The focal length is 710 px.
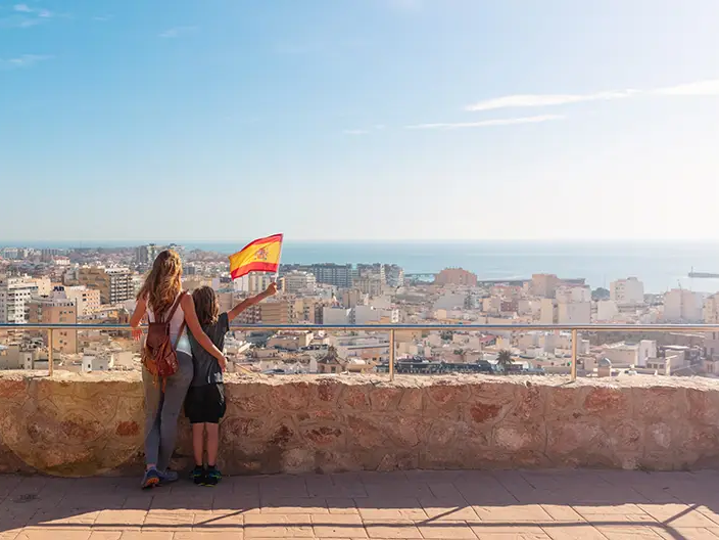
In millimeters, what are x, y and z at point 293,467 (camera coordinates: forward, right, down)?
(4856, -455, 1360)

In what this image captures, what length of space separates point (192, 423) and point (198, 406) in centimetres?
14

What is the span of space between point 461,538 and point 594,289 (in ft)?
86.3

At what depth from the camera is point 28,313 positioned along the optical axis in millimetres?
22656

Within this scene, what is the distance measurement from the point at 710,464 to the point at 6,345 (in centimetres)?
544

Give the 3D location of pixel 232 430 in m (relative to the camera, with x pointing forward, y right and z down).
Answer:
(4.84, -0.87, 1.10)

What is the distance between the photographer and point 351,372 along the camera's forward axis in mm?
5234

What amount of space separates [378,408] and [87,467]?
202 centimetres

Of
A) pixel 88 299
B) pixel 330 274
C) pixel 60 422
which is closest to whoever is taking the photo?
pixel 60 422

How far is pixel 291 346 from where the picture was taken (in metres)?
5.43

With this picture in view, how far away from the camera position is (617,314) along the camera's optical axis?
1557 centimetres

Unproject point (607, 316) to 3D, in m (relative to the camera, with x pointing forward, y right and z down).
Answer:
(15.24, 5.30, 1.00)

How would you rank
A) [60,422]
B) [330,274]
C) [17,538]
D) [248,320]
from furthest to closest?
[330,274] > [248,320] > [60,422] > [17,538]

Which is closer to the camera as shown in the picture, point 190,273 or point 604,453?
point 604,453

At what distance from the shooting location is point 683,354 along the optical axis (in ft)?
18.9

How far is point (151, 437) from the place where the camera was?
4475 millimetres

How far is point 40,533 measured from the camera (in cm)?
371

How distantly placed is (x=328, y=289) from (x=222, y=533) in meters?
21.0

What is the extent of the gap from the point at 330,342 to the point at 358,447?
83cm

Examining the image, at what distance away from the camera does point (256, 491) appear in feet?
14.6

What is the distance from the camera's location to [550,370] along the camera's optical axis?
5.36m

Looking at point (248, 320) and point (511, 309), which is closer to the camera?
point (248, 320)

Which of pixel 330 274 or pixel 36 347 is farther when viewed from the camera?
pixel 330 274
